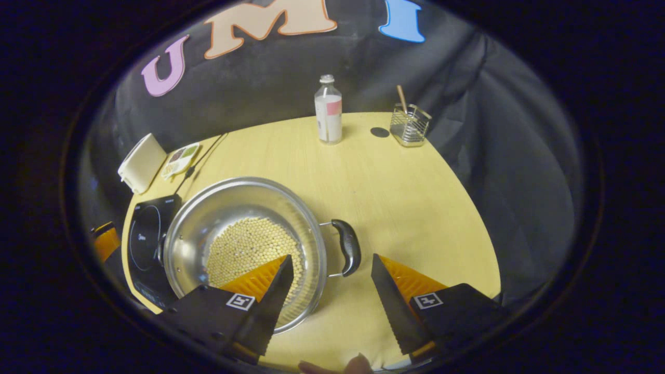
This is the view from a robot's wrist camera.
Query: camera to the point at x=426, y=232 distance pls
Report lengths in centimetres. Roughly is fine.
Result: It's about 25 cm away.
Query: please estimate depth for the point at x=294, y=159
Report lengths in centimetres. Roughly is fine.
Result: Close to 37 cm.
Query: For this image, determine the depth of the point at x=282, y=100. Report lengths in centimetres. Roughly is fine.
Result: Its depth is about 43 cm.
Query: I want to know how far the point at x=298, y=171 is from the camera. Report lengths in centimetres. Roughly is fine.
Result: About 35 cm from the camera.
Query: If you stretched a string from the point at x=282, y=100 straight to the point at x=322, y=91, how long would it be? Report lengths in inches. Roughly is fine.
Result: Best guess: 8 in.
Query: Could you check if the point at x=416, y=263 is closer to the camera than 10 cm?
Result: Nope.
